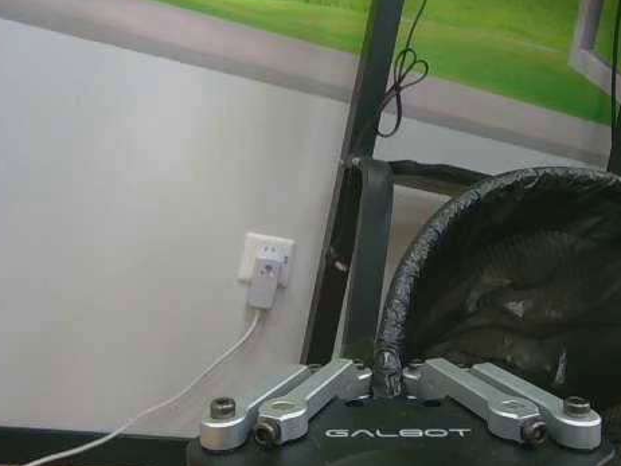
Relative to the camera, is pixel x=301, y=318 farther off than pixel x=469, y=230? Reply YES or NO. YES
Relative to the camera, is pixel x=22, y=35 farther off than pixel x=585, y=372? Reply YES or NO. YES
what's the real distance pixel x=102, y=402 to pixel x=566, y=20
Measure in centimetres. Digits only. 110.8
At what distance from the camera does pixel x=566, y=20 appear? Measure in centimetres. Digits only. 99.8
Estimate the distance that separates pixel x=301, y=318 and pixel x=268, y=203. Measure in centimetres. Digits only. 21.7
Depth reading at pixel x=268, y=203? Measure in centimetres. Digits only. 92.8
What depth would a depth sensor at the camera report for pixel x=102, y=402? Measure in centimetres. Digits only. 91.4
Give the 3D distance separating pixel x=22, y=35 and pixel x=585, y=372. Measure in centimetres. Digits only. 89.5
